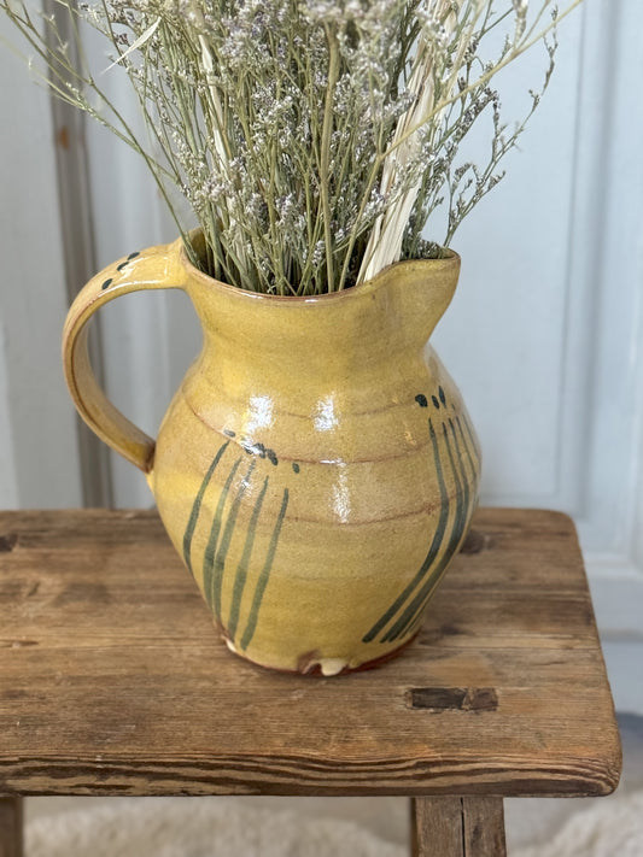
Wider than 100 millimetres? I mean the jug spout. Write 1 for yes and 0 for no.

0

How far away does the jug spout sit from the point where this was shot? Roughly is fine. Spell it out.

Eight hundred twenty-six millimetres.

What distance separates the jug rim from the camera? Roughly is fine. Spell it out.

Seven hundred ninety-six millimetres.

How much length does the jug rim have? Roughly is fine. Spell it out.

One hundred forty millimetres.

